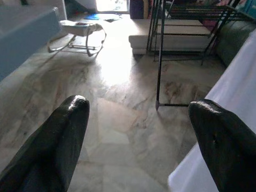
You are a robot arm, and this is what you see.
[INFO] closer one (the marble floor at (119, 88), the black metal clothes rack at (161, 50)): the black metal clothes rack
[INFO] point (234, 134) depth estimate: 6.3 cm
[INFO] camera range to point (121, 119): 99.8 cm
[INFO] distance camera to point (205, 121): 8.2 cm
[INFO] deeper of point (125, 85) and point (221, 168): point (125, 85)
